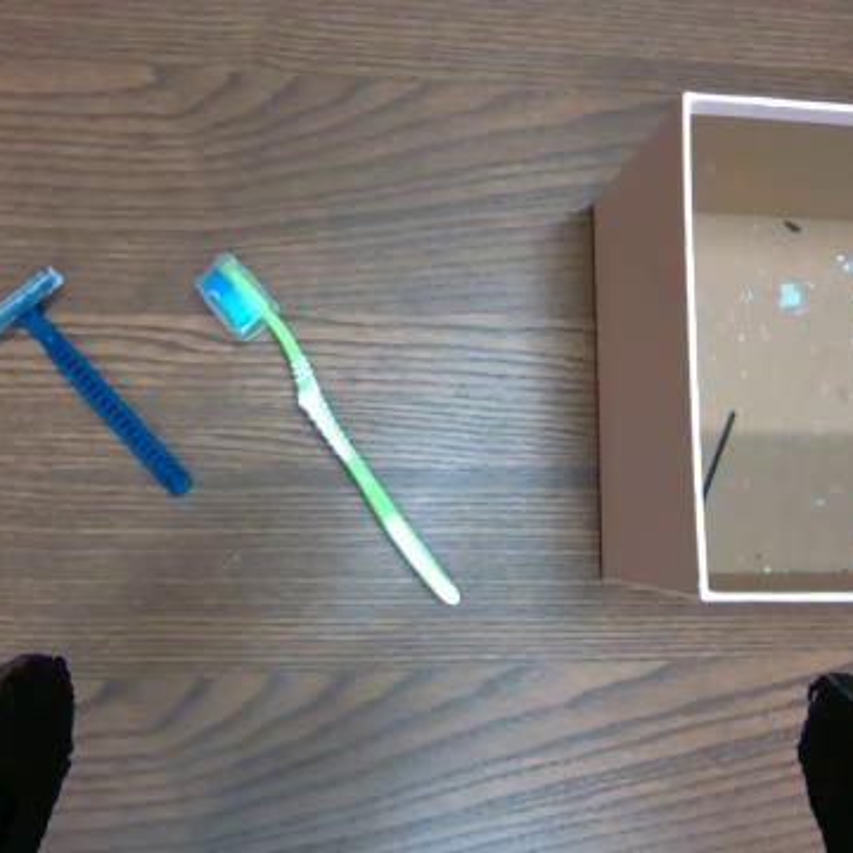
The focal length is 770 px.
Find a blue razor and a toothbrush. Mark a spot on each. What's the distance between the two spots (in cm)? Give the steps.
Blue razor: pixel (17, 309), depth ≈ 32.8 cm
Toothbrush: pixel (238, 299), depth ≈ 34.4 cm
Difference in the image plane ≈ 9.1 cm
Depth difference = 34.4 - 32.8 = 1.6 cm
Distance = sqrt(difference in the image plane^2 + depth difference^2) = sqrt(9.1^2 + 1.6^2) = 9.2 cm
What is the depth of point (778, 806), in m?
0.358
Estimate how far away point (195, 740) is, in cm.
33.0
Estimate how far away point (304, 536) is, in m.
0.346
